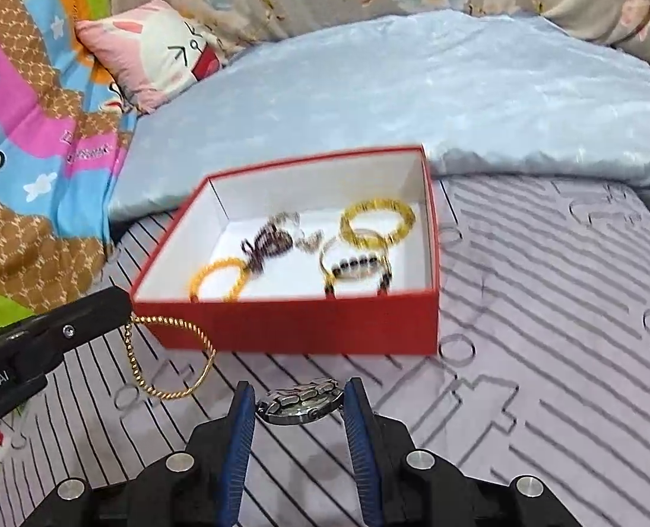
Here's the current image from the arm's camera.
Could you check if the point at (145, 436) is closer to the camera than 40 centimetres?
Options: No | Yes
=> Yes
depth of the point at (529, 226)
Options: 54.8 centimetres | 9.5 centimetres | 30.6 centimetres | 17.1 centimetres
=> 30.6 centimetres
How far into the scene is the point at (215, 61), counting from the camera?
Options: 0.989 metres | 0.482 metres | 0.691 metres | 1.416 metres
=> 0.989 metres
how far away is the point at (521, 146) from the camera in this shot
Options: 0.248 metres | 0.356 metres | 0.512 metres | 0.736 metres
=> 0.356 metres
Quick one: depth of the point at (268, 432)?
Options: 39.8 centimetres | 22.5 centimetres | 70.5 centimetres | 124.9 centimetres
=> 22.5 centimetres
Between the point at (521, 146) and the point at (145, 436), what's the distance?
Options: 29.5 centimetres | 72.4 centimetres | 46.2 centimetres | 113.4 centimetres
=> 46.2 centimetres
